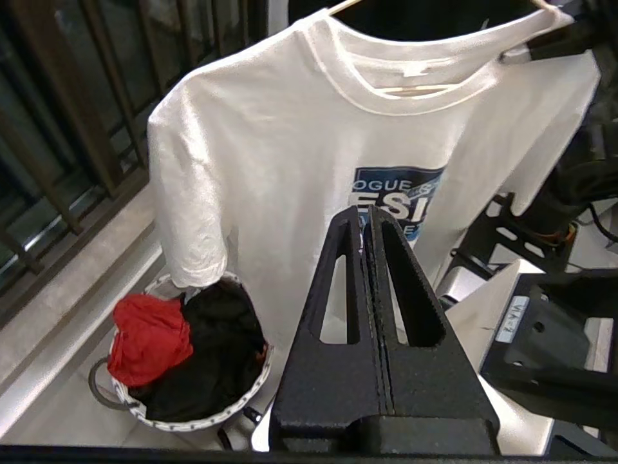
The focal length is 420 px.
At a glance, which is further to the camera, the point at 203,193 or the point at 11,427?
the point at 11,427

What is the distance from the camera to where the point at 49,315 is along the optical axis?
3.463ft

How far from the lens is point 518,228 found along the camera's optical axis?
1.922ft

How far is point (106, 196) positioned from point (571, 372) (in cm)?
118.0

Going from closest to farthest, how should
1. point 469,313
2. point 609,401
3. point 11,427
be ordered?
point 609,401, point 469,313, point 11,427

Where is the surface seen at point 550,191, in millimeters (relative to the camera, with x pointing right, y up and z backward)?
(314, 53, -536)

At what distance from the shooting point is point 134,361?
2.936 ft

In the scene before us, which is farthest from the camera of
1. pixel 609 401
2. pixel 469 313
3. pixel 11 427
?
pixel 11 427

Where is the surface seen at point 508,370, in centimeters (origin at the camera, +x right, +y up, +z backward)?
(12.1, -8.5, -25.1)

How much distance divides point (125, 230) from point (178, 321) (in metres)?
0.404

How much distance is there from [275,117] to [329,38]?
0.096 metres

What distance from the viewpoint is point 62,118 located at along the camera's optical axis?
3.101 feet

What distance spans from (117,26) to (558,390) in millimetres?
1090

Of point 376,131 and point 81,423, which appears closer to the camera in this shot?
point 376,131

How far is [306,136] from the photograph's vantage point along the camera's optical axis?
1.454ft

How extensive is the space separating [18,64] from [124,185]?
0.425 meters

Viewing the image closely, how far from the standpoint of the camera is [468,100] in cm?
42.1

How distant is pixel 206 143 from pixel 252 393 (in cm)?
65.7

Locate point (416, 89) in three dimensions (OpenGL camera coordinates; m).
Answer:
(0.105, 0.140, -0.412)

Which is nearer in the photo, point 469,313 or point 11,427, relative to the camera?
point 469,313

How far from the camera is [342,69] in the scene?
378 millimetres

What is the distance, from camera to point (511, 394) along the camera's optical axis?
0.256 metres

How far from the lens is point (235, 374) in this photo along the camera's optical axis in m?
0.955
